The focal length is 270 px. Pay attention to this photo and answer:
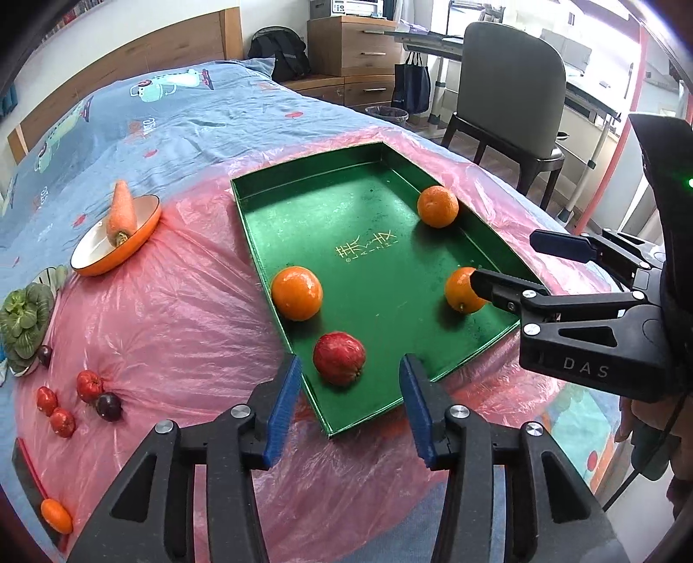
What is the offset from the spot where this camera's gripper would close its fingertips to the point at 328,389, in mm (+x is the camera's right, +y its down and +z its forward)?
(-13, 34, 48)

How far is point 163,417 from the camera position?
0.151 meters

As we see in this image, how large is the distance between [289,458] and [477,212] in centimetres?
30.6

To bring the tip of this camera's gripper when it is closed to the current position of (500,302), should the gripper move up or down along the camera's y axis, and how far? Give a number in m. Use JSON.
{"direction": "up", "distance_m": 0.029}

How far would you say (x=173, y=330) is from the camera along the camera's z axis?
7.62 inches

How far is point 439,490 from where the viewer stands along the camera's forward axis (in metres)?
0.133

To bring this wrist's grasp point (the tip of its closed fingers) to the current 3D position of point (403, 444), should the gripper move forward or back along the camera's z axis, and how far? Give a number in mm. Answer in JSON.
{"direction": "forward", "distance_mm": 21}

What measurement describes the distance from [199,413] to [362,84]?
176.4cm

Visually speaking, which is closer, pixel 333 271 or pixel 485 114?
pixel 333 271

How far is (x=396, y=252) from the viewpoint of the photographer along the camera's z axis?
25.2 centimetres

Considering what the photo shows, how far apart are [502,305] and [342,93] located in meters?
1.642

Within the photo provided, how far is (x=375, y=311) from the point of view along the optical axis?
0.708ft

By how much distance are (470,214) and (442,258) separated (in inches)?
2.34

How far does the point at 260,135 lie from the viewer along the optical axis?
17.21 inches

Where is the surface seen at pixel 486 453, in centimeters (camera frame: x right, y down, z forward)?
(3.7, 4.2, 5.4)

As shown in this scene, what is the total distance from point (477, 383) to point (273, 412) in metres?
0.163

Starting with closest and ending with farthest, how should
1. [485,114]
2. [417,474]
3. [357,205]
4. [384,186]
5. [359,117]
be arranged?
[417,474] < [357,205] < [384,186] < [359,117] < [485,114]

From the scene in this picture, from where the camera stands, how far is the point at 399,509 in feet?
0.408

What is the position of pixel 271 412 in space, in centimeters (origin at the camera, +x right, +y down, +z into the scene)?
(-2.4, 3.8, 7.6)

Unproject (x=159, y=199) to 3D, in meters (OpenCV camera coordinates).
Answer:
(-0.274, -0.136, 0.300)

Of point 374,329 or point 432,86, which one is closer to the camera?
point 374,329

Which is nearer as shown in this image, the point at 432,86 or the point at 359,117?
the point at 359,117

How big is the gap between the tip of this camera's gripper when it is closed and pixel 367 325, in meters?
0.080

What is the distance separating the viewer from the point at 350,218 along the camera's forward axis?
0.281m

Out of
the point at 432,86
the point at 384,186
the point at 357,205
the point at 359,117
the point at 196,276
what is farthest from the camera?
the point at 432,86

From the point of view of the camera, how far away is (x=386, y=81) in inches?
51.72

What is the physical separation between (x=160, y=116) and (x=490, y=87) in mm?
1186
